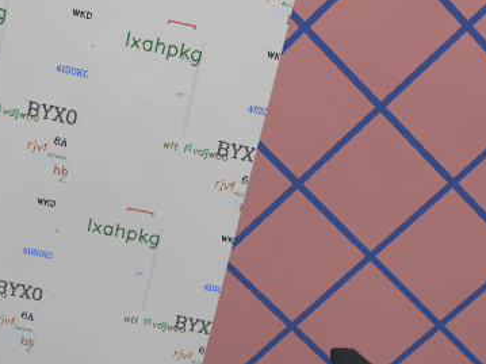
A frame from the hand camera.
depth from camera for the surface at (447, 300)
0.285 m
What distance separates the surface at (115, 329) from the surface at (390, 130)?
0.128 m
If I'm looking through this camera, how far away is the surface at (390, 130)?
0.264 m
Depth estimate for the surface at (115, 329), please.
0.270 m
